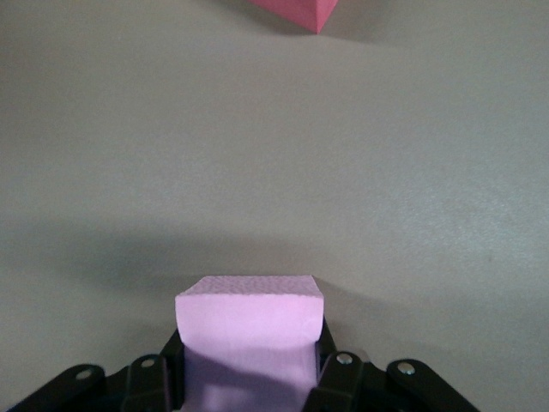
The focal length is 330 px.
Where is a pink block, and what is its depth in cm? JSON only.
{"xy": [250, 330], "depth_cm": 12.4}
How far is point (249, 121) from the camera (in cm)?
19.7
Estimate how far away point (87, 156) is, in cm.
21.0
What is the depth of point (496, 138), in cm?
17.8
